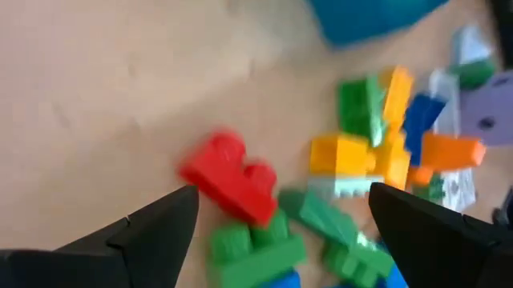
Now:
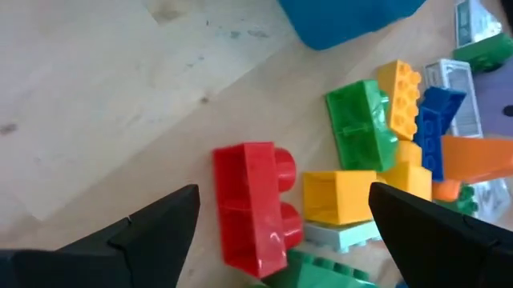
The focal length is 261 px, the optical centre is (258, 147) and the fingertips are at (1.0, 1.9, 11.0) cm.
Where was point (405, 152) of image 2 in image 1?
[391, 138]
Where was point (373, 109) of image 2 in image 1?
[371, 98]
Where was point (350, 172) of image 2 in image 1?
[348, 142]
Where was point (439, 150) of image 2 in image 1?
[420, 142]
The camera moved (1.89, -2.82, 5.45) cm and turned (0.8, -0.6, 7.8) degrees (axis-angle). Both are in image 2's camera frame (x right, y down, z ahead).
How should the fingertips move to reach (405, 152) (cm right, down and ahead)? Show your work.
Match in image 1: (391, 138)
Lens distortion: small
Corrected for the turn = (391, 138) rotated by (-0.8, 0.6, -7.8) degrees = (392, 123)
Parallax in y = 123 − 152 = -29 px
Pixels from centre = 123 − 147 = -24 px
Depth = (focal length × move down − pixels from centre × move ahead) ÷ parallax = (261 × (-2.82) − (-24) × 5.45) ÷ (-29) = (-736.02 − (-130.8)) ÷ (-29) = -605.22 ÷ (-29) = 20.9 cm
Right of the camera = (x − centre x) × depth ÷ focal length = (405 − 258) × 20.9 ÷ 261 = 11.8 cm
Down from the camera = (y − centre y) × depth ÷ focal length = (152 − 147) × 20.9 ÷ 261 = 0.4 cm
Offset = (right, down, depth) − fingertips = (11.8, 0.4, 20.9) − (1.0, 1.9, 11.0) = (10.8, -1.5, 9.9) cm
If I closed now, would that point be between the fingertips? no
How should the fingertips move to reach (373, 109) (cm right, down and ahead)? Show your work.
Match in image 1: (371, 98)
Lens distortion: small
Corrected for the turn = (371, 98) rotated by (-0.8, 0.6, -7.8) degrees = (366, 86)
Parallax in y = 86 − 109 = -23 px
Pixels from centre = 86 − 147 = -61 px
Depth = (focal length × move down − pixels from centre × move ahead) ÷ parallax = (261 × (-2.82) − (-61) × 5.45) ÷ (-23) = (-736.02 − (-332.45)) ÷ (-23) = -403.57 ÷ (-23) = 17.5 cm
Right of the camera = (x − centre x) × depth ÷ focal length = (373 − 258) × 17.5 ÷ 261 = 7.7 cm
Down from the camera = (y − centre y) × depth ÷ focal length = (109 − 147) × 17.5 ÷ 261 = -2.5 cm
Offset = (right, down, depth) − fingertips = (7.7, -2.5, 17.5) − (1.0, 1.9, 11.0) = (6.7, -4.4, 6.5) cm
If I closed now, would that point be between the fingertips? no
